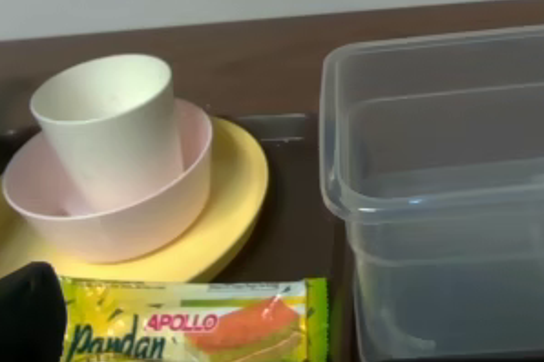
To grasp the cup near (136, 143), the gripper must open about 2.7 in.
